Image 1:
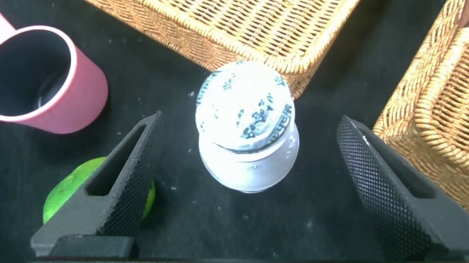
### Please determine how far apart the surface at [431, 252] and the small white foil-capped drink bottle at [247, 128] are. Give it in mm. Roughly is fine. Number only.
61

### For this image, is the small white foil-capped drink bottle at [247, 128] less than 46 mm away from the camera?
No.

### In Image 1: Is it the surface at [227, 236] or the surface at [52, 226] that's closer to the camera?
surface at [52, 226]

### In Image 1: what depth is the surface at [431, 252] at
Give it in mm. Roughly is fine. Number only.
65

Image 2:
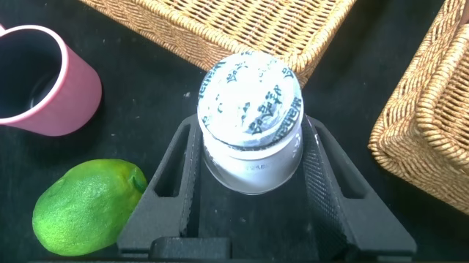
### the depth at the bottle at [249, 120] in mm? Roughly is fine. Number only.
68

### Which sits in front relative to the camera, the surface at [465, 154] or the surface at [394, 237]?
surface at [394, 237]

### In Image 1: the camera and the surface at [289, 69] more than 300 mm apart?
No.

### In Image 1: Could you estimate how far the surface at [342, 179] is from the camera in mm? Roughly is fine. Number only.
200

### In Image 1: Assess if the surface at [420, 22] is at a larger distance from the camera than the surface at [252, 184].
Yes.

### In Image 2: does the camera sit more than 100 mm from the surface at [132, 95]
Yes.

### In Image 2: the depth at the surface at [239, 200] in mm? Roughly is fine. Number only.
199

